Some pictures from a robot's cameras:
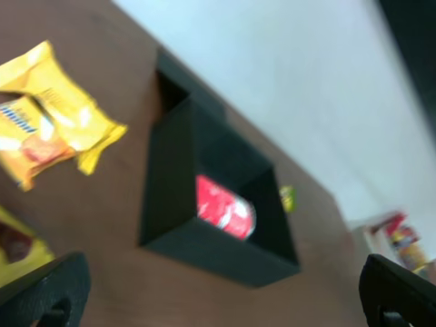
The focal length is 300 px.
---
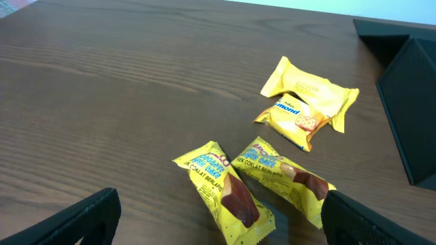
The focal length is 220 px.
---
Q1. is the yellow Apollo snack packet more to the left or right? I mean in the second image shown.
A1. right

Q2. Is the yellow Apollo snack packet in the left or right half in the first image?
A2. left

